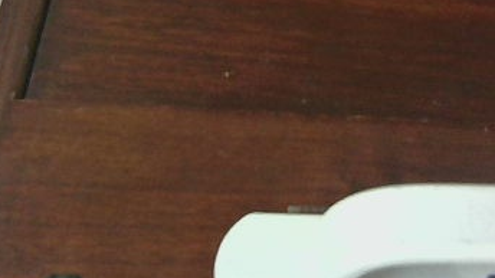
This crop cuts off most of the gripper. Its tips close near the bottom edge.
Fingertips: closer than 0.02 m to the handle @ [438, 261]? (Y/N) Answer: N.
